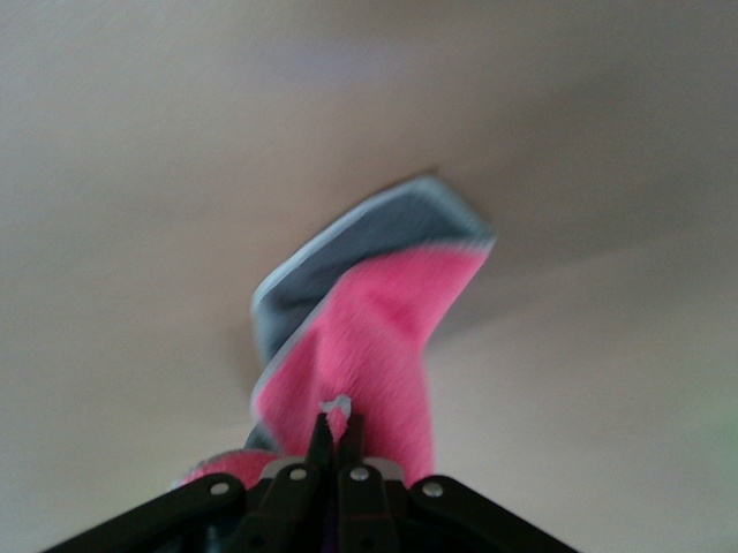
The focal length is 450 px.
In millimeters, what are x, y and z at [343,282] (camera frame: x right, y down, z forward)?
(-12, 2, 191)

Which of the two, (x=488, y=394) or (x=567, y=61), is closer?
(x=567, y=61)

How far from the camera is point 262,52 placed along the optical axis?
0.168 meters

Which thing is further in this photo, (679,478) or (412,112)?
(679,478)

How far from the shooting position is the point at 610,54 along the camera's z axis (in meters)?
0.174

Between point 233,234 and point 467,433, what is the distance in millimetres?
216

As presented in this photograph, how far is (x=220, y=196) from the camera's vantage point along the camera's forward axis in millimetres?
202

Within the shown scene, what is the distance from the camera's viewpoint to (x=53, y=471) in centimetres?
32.4

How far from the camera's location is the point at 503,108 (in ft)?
0.605

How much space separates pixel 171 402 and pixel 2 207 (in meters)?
0.145

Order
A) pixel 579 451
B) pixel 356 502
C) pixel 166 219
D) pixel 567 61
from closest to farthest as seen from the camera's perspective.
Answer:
1. pixel 356 502
2. pixel 567 61
3. pixel 166 219
4. pixel 579 451

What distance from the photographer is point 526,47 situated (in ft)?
0.561

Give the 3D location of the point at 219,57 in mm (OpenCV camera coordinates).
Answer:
(-58, -84, 168)

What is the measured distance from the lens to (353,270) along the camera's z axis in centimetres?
19.8

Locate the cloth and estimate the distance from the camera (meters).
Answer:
[369, 334], 0.170 meters

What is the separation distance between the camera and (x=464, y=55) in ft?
0.563

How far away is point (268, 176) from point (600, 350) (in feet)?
0.725

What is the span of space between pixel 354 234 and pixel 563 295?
0.124 metres
